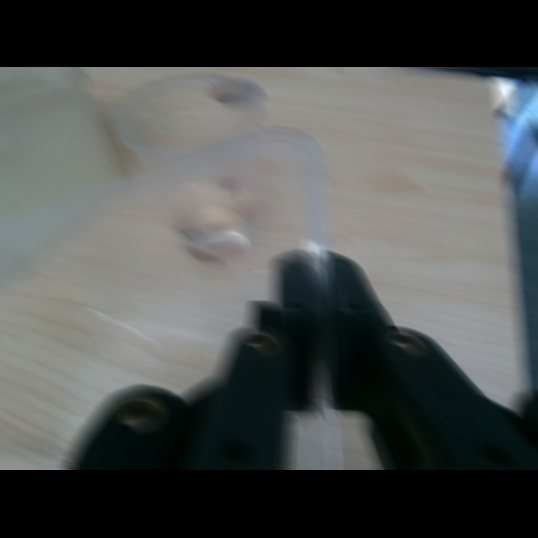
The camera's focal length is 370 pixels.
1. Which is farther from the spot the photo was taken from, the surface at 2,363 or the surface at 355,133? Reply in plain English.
The surface at 355,133, by depth.
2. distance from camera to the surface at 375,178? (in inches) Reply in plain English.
Looks like 11.1 in.
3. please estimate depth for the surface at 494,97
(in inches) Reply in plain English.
Depth: 13.3 in.
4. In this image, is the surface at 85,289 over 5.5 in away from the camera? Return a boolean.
True
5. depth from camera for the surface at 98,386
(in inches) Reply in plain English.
Its depth is about 7.9 in.
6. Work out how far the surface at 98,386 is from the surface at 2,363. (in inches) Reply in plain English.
Somewhere around 2.4 in.
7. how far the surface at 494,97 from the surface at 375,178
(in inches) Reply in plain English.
It's about 6.7 in.
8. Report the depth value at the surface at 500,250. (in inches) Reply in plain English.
9.2 in, roughly.
